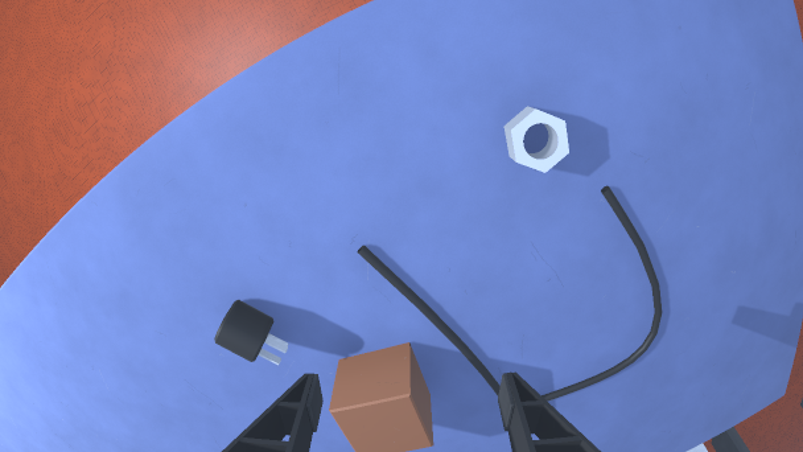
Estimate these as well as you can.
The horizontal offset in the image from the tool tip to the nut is 80 millimeters to the right.
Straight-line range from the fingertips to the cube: 118 millimeters.
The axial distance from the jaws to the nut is 126 millimeters.
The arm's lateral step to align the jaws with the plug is 103 millimeters to the left.
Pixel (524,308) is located 166 millimeters from the end effector's fingertips.
